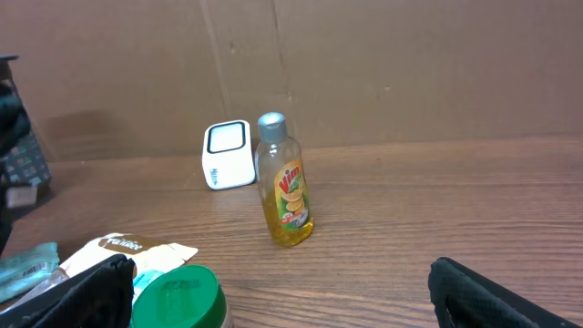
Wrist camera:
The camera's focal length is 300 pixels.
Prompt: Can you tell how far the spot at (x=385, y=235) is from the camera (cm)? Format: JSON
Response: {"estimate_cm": 36.2}

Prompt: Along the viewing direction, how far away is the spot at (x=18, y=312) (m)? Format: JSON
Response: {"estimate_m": 0.061}

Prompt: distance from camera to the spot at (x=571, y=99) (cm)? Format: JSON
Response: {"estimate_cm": 48.8}

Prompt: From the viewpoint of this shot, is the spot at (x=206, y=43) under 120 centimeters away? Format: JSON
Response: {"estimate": true}

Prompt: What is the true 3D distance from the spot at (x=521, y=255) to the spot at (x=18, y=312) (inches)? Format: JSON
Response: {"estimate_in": 15.3}

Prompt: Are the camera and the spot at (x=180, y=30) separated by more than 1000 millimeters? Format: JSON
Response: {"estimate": false}

